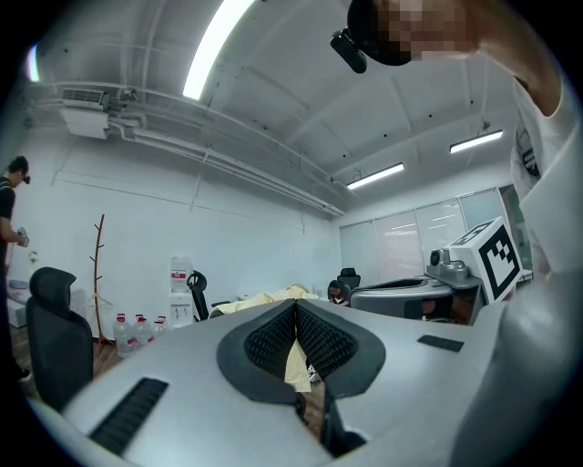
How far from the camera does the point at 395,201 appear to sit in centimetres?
290.2

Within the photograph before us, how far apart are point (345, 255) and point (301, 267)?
4.974 feet

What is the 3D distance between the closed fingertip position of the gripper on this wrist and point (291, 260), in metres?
2.830

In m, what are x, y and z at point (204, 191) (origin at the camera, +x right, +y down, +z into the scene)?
(-1.419, -0.654, 1.973)

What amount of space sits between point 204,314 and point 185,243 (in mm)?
1176

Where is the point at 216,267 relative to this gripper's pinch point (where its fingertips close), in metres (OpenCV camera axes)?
(-1.148, 0.484, 1.784)

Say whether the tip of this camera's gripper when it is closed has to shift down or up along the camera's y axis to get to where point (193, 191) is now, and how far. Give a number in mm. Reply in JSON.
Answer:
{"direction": "up", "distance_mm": 686}

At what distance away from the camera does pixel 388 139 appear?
218.1 centimetres

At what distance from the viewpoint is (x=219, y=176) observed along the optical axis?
218.1cm

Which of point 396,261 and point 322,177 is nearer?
point 396,261

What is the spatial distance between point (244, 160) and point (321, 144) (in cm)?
164.8

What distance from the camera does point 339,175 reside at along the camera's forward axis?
344.2cm

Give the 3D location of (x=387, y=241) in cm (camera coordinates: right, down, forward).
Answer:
(232.7, 22.1, 295.1)

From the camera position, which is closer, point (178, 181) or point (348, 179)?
point (178, 181)

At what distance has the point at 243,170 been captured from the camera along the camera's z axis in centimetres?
200.9

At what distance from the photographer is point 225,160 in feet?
5.683

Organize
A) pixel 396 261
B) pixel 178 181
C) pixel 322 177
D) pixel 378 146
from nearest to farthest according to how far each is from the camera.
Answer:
1. pixel 178 181
2. pixel 378 146
3. pixel 396 261
4. pixel 322 177

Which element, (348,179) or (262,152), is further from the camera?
(348,179)

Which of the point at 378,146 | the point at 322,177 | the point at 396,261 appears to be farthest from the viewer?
the point at 322,177

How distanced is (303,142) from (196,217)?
251.6 centimetres

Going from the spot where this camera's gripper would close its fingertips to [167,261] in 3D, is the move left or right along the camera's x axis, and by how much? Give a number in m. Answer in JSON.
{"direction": "left", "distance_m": 1.666}

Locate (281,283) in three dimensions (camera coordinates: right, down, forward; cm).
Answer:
(-21.2, 100.3, 260.2)

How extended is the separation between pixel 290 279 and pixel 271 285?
468 millimetres

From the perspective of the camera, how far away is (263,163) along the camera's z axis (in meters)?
2.747

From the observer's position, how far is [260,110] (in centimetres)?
186.5

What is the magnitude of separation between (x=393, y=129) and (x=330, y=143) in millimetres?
1373

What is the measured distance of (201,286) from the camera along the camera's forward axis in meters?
1.008
